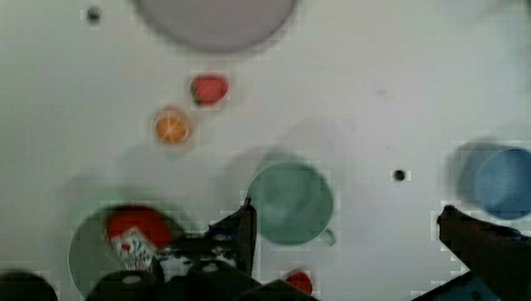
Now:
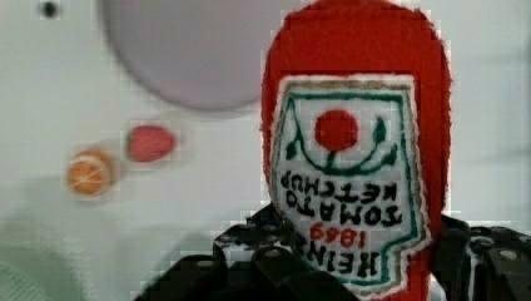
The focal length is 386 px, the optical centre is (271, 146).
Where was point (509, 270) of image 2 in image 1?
on the gripper
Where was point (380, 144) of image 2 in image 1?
out of view
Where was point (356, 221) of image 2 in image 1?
out of view
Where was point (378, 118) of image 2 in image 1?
out of view
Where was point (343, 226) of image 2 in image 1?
out of view
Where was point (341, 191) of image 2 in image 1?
out of view
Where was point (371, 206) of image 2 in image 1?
out of view
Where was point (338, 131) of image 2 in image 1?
out of view
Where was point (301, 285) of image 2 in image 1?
on the gripper
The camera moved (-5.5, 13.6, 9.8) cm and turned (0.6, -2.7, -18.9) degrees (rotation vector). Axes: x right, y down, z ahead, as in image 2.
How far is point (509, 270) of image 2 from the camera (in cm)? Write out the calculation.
Match in image 1: it moves with the camera, so can't triangulate
Depth ~ 10.0 cm
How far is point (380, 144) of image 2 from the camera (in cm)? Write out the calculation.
Match in image 1: out of view, so can't triangulate
Depth ~ 12.4 cm
